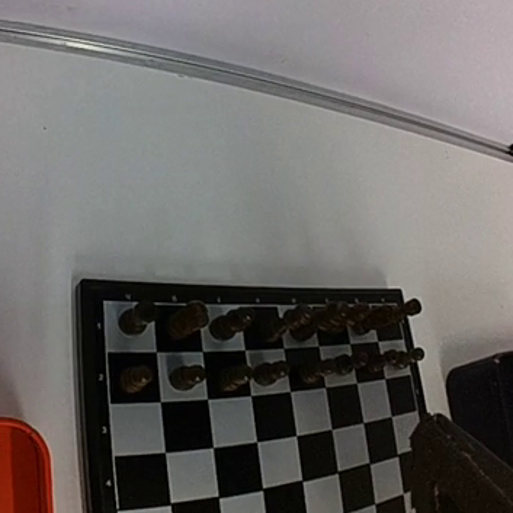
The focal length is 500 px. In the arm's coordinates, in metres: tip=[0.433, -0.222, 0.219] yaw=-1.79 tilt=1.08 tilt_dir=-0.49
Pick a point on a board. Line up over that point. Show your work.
Board: pixel (243, 439)
Going straight down, the gripper lands at: (56, 462)
Gap right in the picture ≈ 0.124 m
Gap up in the picture ≈ 0.023 m
Picture right, in the arm's axes = (cos(yaw), sin(yaw)) = (cos(-1.79), sin(-1.79)) = (-0.217, -0.976)
Picture up, in the arm's axes = (-sin(yaw), cos(yaw)) = (0.976, -0.217)
Move = gap right × picture right + gap up × picture up = 0.124 × (-0.217, -0.976) + 0.023 × (0.976, -0.217) = (-0.004, -0.126) m
Goal = tip + move = (0.433, -0.222) + (-0.004, -0.126) = (0.429, -0.348) m
Distance to move = √((-0.004)² + (-0.126)²) = 0.126 m
Lined up before moving (within 0.02 m)? 0.126 ≥ 0.02, so no
